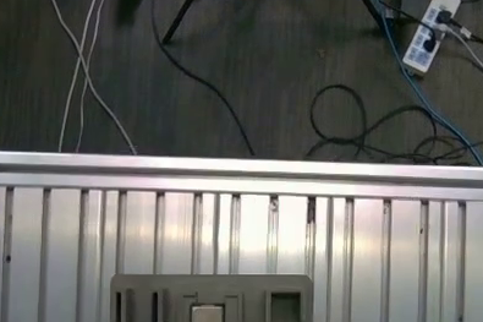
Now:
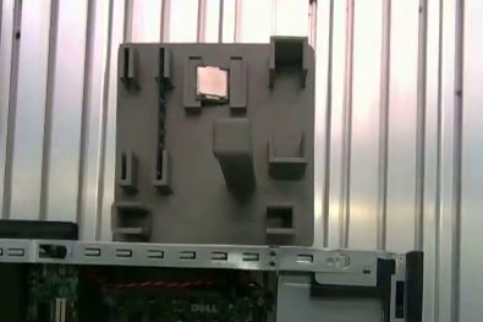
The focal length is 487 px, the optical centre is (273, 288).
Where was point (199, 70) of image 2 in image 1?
[194, 310]
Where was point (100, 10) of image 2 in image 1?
[92, 235]
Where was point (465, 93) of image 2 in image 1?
[468, 321]
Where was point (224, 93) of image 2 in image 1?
out of view
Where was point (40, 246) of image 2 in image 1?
out of view
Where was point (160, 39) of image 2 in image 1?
[154, 270]
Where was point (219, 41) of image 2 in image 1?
[214, 267]
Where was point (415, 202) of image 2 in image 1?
out of view
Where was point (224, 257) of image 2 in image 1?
out of view
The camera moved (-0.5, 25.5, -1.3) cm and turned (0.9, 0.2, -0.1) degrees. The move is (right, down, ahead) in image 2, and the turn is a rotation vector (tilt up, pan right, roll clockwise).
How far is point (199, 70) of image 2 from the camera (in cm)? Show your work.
Same point in image 1: (194, 310)
Lens distortion: small
With the camera's turn undone = (194, 310) rotated by (-0.9, -0.2, 0.1) degrees = (192, 318)
Parallax in y = 318 - 70 = 248 px
Pixels from centre = 318 - 288 = 30 px
Depth = (focal length × move down - pixels from centre × move ahead) / parallax = (487 × 25.5 - 30 × (-1.3)) / 248 = (12418.5 - (-39)) / 248 = 12457.5 / 248 = 50.2 cm
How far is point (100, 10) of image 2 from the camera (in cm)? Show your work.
Same point in image 1: (92, 235)
Lens distortion: small
With the camera's turn undone = (92, 235) rotated by (-0.9, -0.2, 0.1) degrees = (90, 242)
Parallax in y = 242 - 10 = 232 px
Pixels from centre = 242 - 288 = -46 px
Depth = (focal length × move down - pixels from centre × move ahead) / parallax = (487 × 25.5 - (-46) × (-1.3)) / 232 = (12418.5 - 59.8) / 232 = 12358.7 / 232 = 53.3 cm
